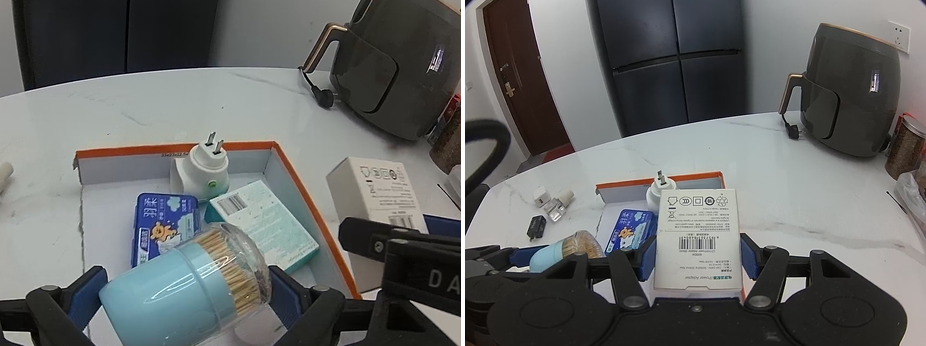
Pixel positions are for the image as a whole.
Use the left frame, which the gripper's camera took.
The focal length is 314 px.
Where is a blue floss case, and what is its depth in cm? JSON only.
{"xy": [165, 225], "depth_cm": 27.5}
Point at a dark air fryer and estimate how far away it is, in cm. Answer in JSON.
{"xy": [409, 62], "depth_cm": 39.0}
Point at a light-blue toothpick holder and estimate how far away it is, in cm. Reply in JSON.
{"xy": [163, 308], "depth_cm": 11.4}
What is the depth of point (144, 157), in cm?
32.9
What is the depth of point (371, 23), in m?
0.42
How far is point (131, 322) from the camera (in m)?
0.11
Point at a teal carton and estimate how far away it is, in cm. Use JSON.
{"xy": [267, 229], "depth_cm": 28.8}
